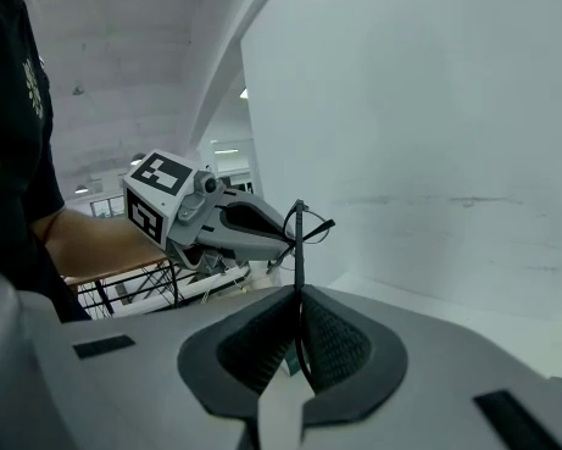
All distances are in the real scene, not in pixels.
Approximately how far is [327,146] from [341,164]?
0.09 m

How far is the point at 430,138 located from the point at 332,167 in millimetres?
336

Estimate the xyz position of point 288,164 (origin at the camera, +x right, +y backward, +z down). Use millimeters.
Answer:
(31, -813, -280)

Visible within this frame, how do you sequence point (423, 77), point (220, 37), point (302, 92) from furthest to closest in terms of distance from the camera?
point (220, 37) → point (302, 92) → point (423, 77)

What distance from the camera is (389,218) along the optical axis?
1.585 feet

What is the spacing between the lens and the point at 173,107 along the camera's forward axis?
12.555 feet

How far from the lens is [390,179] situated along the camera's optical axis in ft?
1.45

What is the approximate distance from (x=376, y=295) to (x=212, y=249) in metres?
0.52

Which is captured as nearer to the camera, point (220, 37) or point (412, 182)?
point (412, 182)

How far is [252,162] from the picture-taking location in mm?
4834

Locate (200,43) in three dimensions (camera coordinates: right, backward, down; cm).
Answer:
(-103.9, -148.2, -209.9)

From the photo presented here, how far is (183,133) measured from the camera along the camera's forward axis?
3688mm

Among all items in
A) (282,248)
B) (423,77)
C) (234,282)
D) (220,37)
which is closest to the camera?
(282,248)

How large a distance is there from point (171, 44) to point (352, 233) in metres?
3.76

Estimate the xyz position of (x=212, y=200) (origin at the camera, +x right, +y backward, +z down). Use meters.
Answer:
(-0.086, -0.225, -0.029)

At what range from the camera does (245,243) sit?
7.92 inches

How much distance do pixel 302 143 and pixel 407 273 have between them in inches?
23.74

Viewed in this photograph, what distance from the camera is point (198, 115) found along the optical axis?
2.08m

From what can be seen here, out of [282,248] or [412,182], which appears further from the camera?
[412,182]

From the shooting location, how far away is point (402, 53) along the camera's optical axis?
0.27 metres

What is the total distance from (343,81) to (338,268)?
0.70 metres

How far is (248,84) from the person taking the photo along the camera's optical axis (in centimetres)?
91.3

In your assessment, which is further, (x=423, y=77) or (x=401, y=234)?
(x=401, y=234)
